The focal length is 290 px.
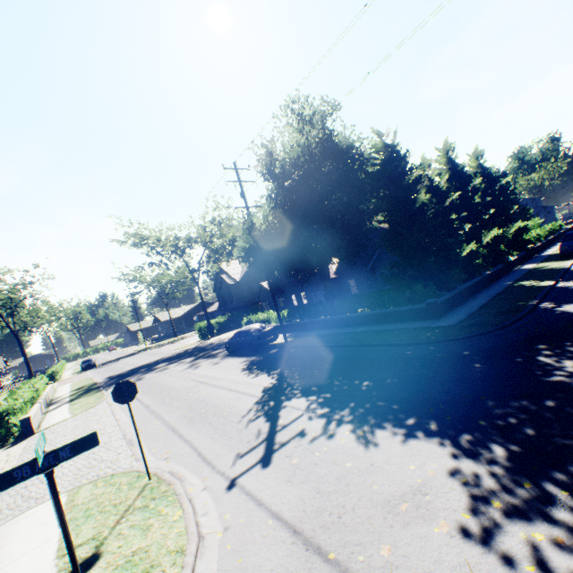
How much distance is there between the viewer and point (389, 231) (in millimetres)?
16250

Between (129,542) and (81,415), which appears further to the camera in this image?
(81,415)

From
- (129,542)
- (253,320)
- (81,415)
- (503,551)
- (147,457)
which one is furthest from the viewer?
(253,320)

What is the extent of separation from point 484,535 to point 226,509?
151 inches

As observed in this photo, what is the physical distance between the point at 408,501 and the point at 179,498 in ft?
13.8

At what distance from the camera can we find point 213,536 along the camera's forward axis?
4453 millimetres

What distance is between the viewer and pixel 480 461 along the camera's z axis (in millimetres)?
4402

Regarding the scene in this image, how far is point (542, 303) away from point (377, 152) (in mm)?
11312

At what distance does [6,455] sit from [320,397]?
13793 mm

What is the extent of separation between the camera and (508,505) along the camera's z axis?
359 cm

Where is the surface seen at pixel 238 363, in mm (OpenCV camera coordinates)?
(-2845, 4546, 17016)

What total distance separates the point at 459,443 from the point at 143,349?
5760cm

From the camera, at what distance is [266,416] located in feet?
27.3

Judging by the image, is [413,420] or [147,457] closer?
[413,420]

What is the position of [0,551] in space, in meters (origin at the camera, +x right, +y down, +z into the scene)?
(-5.48, 5.09, 5.49)

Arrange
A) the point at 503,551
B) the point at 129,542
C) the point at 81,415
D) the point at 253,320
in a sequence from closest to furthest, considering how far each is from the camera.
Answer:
the point at 503,551 → the point at 129,542 → the point at 81,415 → the point at 253,320

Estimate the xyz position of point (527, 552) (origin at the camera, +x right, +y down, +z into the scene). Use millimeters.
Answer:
(2540, 2804, 3016)

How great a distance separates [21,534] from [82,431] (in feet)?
22.3

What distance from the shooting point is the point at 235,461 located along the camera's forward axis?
6.46 metres

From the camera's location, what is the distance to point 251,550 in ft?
13.2

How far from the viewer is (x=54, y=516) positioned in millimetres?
6184

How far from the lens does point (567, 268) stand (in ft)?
53.3

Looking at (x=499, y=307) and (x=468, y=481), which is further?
(x=499, y=307)
